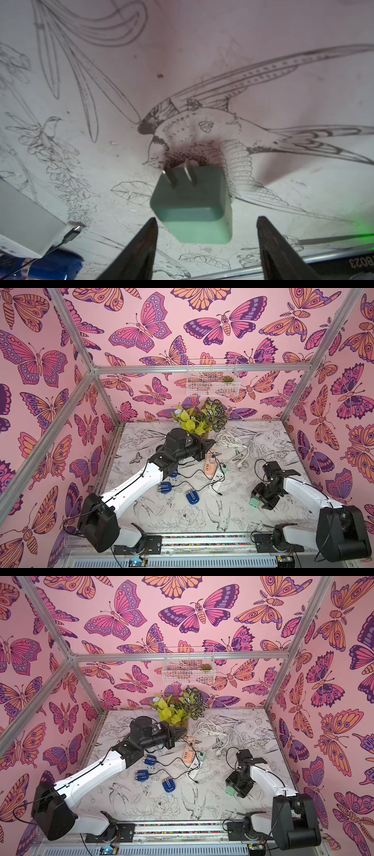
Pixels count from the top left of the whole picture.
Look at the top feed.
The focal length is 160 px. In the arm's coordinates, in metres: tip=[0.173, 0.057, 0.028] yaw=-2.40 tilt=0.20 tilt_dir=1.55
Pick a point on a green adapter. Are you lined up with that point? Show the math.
Green adapter: pixel (192, 208)
Where the gripper would land: (207, 227)
Offset right in the image ≈ -0.007 m
Offset up in the image ≈ 0.020 m
Image right, in the arm's axes = (cos(yaw), sin(yaw)) = (cos(-2.40), sin(-2.40)) = (-0.737, -0.675)
Image up, in the arm's axes = (-sin(yaw), cos(yaw)) = (0.675, -0.737)
Move = offset right · image right + offset up · image up = -0.007 · (-0.737, -0.675) + 0.020 · (0.675, -0.737) = (0.019, -0.010) m
New position = tip + move = (0.173, 0.057) + (0.019, -0.010) = (0.192, 0.047) m
Distance to move = √(0.019² + (-0.010)²) = 0.021 m
Lined up (within 0.02 m)? 0.021 ≥ 0.02, so no
